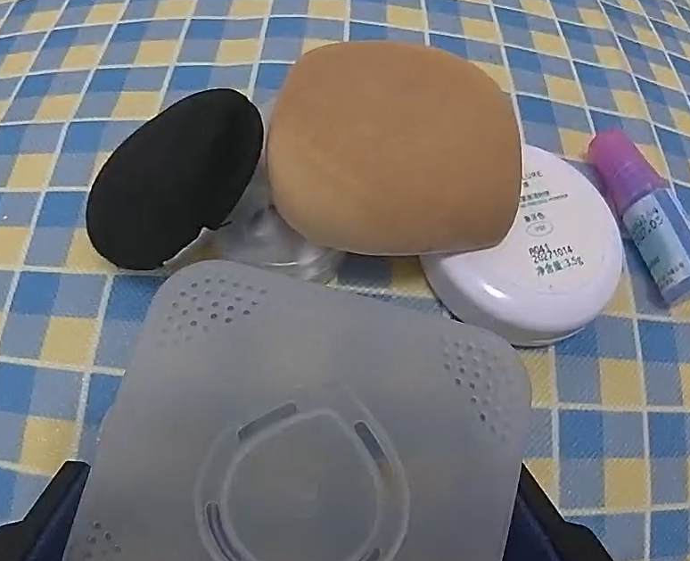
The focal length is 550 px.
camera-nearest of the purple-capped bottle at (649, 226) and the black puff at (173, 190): The black puff
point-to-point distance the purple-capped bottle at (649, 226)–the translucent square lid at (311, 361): 11 centimeters
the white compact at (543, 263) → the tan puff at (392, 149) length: 5 centimeters
